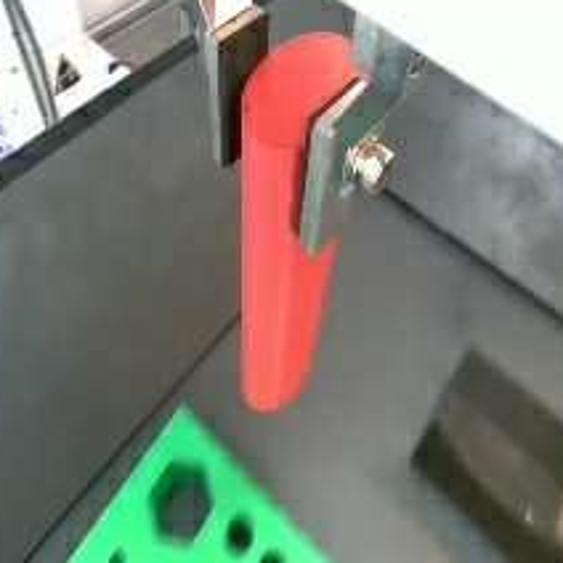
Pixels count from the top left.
> Guess how far point column 136, row 288 is from the lens.
~40.0 cm
> Give the depth of point column 322, row 147 relative to the camera.
~11.1 cm
> Which is the far one, point column 447, row 107 or point column 357, row 168?
point column 447, row 107
> What's the distance from my viewpoint to point column 304, row 442?
~41.6 cm
> point column 556, row 529 or point column 559, row 203 nearer to camera
point column 556, row 529
